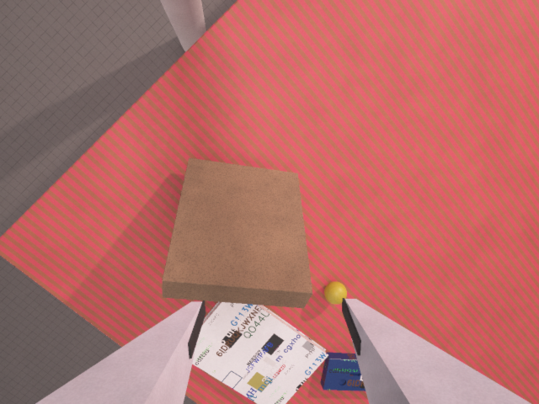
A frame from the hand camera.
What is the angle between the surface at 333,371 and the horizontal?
0°
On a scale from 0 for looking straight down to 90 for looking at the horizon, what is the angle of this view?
14°
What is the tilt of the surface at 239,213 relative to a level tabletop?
56°
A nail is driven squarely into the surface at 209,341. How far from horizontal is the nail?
90°
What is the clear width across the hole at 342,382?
1.4cm
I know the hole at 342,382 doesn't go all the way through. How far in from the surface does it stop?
0.4cm
